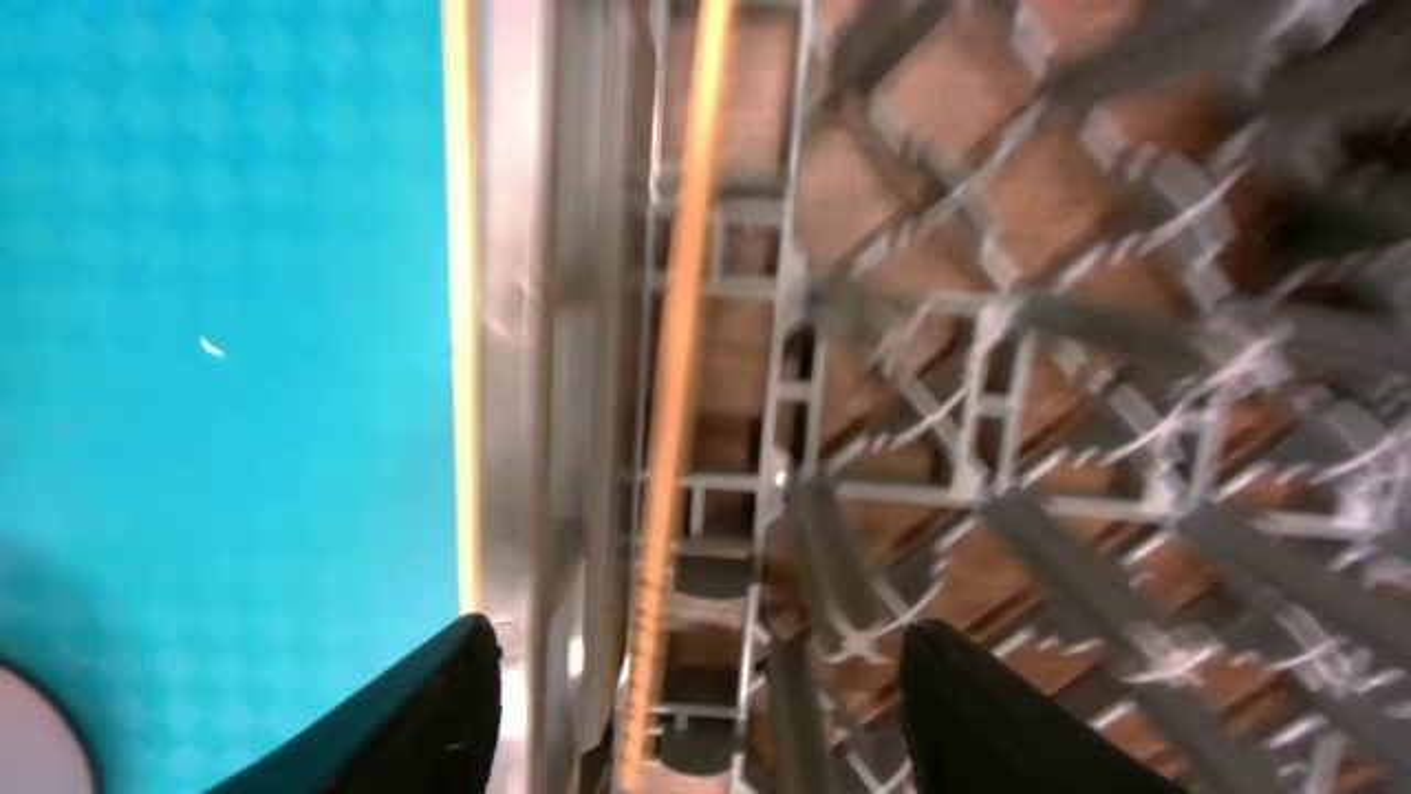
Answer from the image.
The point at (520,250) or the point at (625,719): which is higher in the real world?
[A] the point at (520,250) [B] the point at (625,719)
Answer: [A]
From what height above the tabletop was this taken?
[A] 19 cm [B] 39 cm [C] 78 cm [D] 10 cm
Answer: [A]
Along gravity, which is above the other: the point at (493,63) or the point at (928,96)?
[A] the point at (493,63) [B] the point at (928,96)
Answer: [A]
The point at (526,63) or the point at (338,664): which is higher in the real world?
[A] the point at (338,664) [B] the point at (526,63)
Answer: [B]
